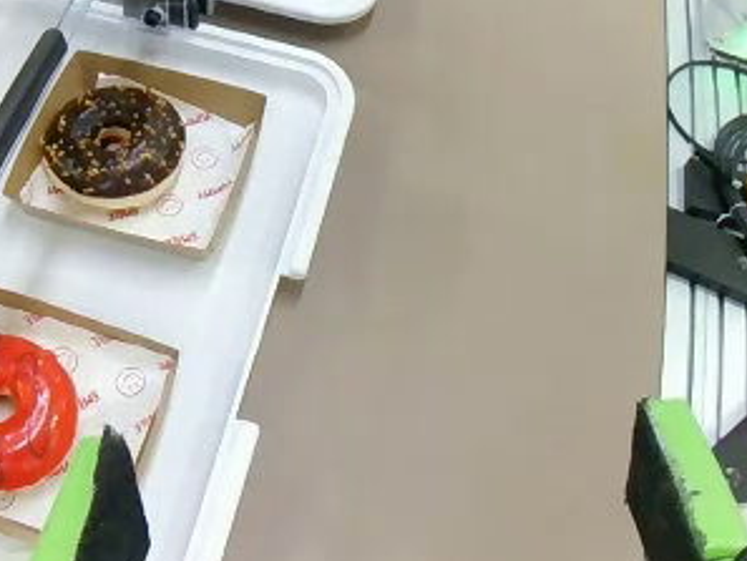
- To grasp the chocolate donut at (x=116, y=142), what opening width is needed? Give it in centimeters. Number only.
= 9.4
